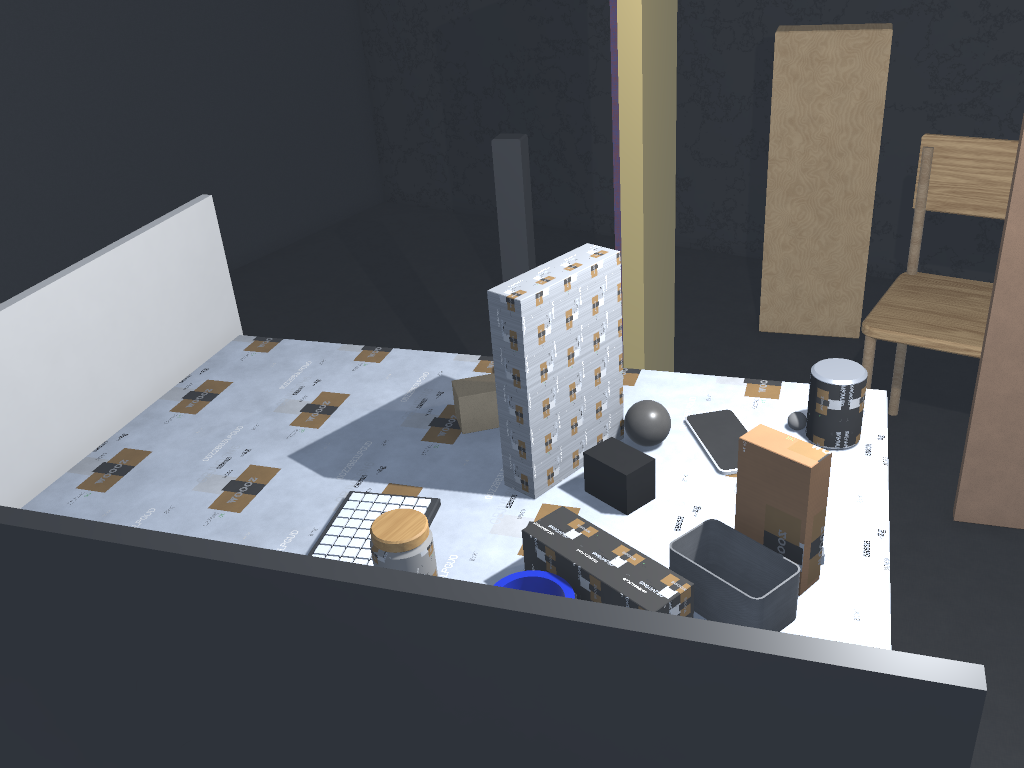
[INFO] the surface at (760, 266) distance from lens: 405 centimeters.
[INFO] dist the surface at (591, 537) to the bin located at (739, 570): 18 centimeters.
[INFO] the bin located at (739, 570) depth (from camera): 112 centimeters.
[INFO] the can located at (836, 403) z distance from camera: 131 centimeters.
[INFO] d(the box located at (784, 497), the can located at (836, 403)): 31 centimeters.
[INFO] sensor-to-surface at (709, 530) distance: 113 centimeters.
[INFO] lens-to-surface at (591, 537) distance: 110 centimeters.
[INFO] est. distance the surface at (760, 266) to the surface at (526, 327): 308 centimeters.
